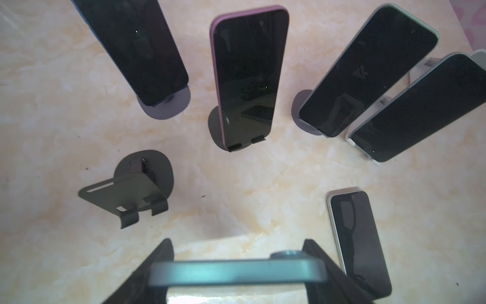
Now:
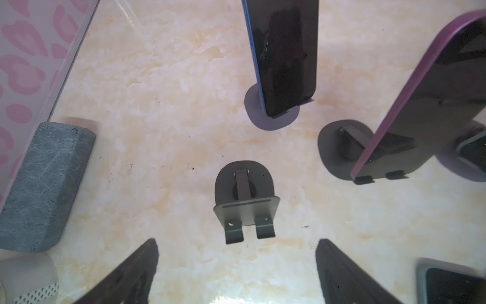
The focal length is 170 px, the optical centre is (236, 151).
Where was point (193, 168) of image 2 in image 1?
[86, 168]
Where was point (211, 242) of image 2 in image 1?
[114, 234]
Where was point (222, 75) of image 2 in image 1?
[110, 70]
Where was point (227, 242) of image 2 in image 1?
[122, 227]
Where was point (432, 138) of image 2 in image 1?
[261, 107]
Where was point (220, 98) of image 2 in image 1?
[110, 93]
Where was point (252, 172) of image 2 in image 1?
[149, 159]
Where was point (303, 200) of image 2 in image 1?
[199, 174]
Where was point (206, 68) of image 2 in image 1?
[91, 64]
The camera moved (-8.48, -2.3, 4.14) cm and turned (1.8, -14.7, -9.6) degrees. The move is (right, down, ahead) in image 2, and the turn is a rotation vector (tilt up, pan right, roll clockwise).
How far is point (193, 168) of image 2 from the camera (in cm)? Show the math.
In image 1: (86, 168)
Lens distortion: small
With the camera's turn undone = (86, 168) rotated by (-1.8, 14.7, 9.6) degrees = (149, 152)
Parallax in x = 149 − 193 = -44 px
Pixels from centre = 149 − 236 = -87 px
Depth = (focal length × move right − pixels from centre × move ahead) / parallax = (170 × (-8.48) − (-87) × 4.14) / (-44) = (-1441.6 − (-360.18)) / (-44) = -1081.42 / (-44) = 24.6 cm
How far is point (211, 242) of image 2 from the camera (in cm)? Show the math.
In image 1: (114, 234)
Lens distortion: small, but non-square pixels can throw off triangulation
Depth by eye ≈ 22.4 cm
